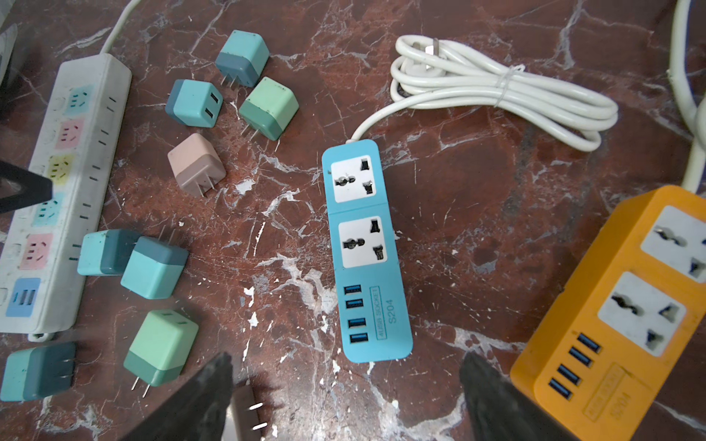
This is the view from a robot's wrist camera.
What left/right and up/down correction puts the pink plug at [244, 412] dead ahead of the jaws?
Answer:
0.079 m to the left, 0.121 m down.
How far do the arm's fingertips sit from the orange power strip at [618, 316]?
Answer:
Approximately 0.176 m.
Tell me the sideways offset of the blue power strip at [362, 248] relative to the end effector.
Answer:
0.012 m to the right.
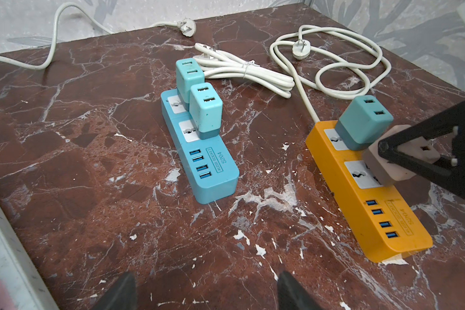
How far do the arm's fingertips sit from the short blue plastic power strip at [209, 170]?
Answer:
Approximately 0.141 m.
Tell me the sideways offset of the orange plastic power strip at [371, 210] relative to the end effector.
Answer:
0.164 m to the right.
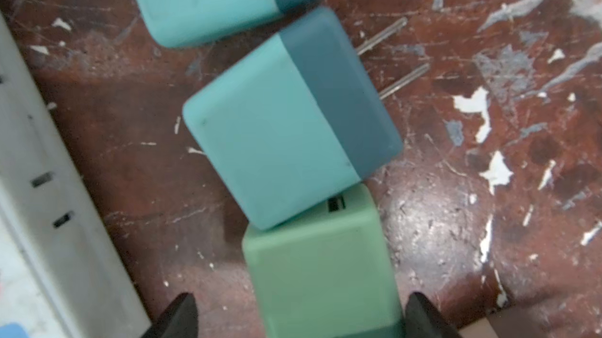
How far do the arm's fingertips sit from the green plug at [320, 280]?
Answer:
Approximately 0.012 m.
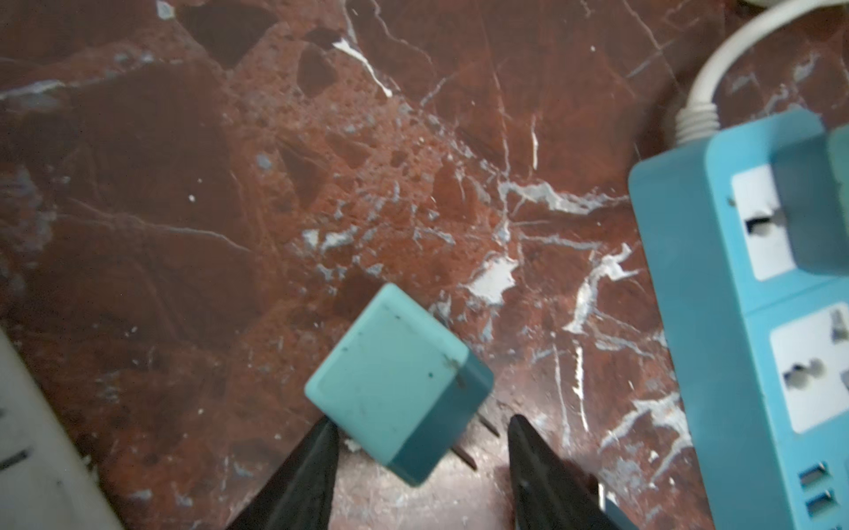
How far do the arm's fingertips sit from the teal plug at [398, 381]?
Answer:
Approximately 0.022 m.
